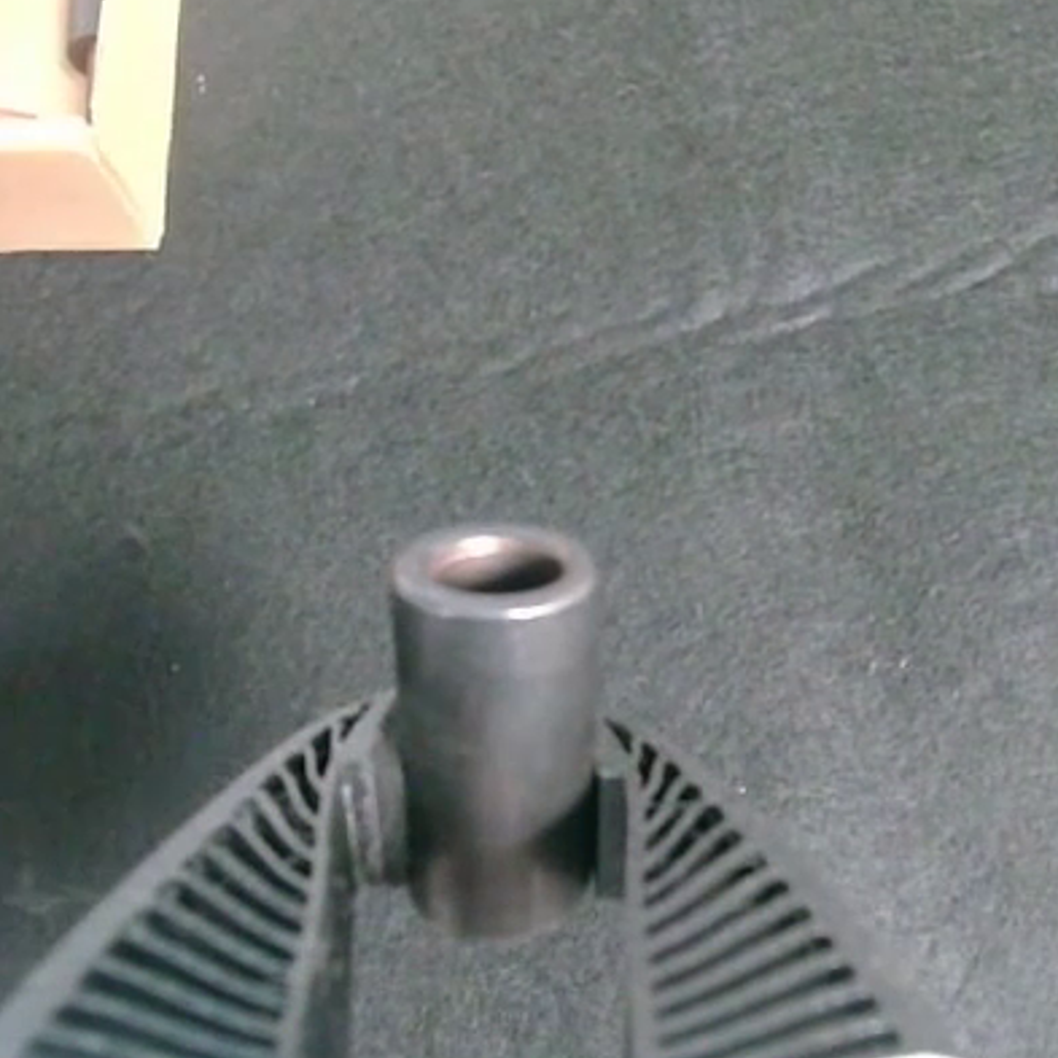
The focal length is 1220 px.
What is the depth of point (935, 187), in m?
0.271
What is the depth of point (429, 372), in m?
0.264
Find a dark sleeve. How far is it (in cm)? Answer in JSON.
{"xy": [496, 682], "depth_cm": 11.3}
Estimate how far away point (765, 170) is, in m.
0.274
